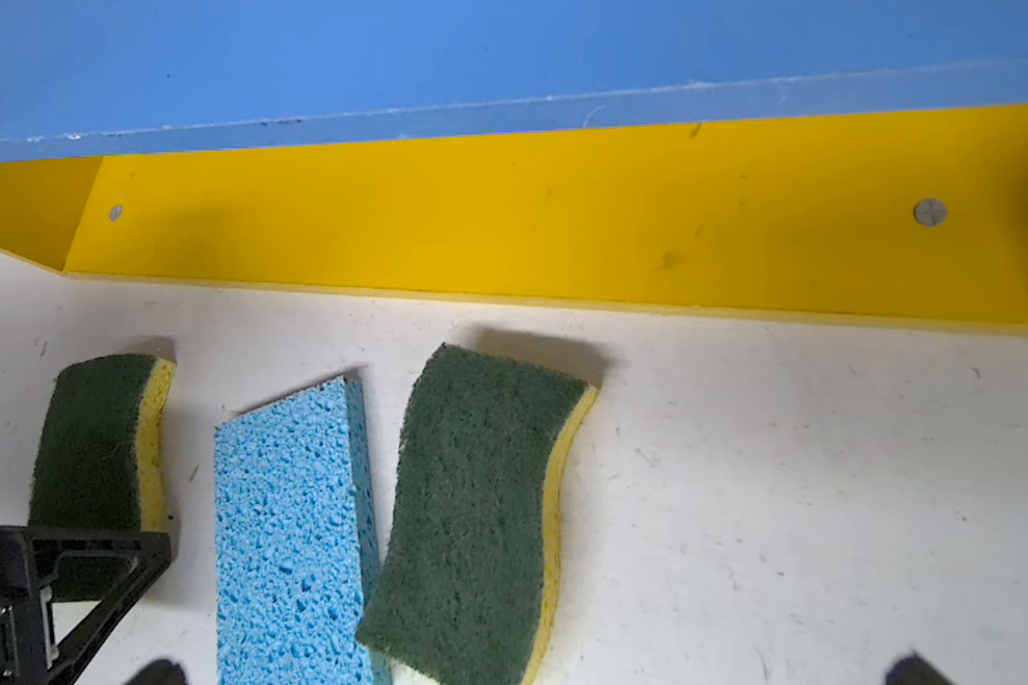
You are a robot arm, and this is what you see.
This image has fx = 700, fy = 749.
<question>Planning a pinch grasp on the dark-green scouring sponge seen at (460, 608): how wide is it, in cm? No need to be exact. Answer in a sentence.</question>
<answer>The span of the dark-green scouring sponge seen at (460, 608) from edge to edge is 7 cm.</answer>
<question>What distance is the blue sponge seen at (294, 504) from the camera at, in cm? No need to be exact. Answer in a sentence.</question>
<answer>Along the camera's viewing axis, the blue sponge seen at (294, 504) is 30 cm out.</answer>
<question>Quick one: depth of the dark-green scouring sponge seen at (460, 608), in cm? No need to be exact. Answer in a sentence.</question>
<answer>The estimated depth of the dark-green scouring sponge seen at (460, 608) from the camera is 25 cm.</answer>
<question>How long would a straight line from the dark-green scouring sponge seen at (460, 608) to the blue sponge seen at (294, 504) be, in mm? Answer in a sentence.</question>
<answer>As the crow flies, the dark-green scouring sponge seen at (460, 608) to the blue sponge seen at (294, 504) is 95 mm.</answer>
